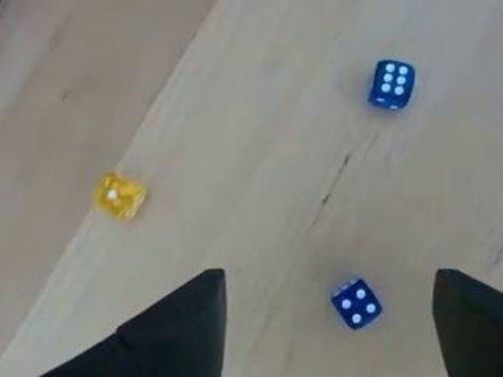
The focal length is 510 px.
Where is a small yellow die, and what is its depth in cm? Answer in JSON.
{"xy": [120, 197], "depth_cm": 18.4}
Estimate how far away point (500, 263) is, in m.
0.190
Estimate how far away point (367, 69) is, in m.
0.197
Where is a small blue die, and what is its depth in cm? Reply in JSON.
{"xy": [356, 305], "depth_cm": 17.6}
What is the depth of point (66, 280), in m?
0.193
